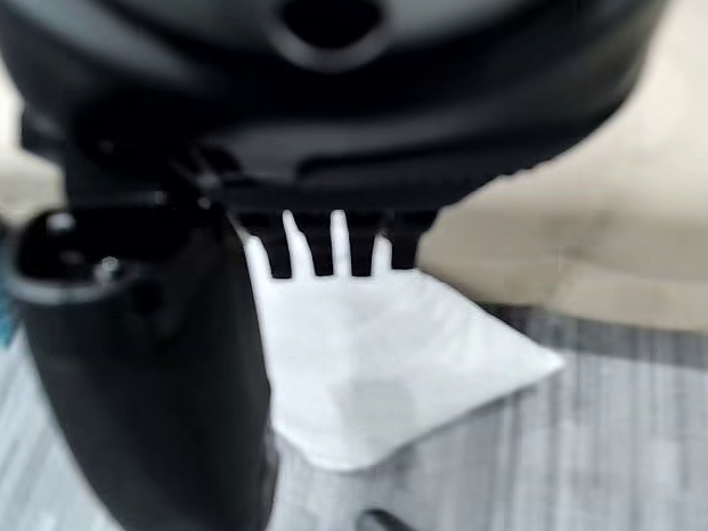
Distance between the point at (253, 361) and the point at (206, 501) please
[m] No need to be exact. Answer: 0.04
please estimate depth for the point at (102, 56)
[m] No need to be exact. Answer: 0.05
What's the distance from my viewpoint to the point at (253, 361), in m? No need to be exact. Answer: 0.09
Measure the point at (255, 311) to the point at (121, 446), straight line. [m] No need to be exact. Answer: 0.04
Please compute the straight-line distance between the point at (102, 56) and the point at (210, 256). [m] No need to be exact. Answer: 0.04
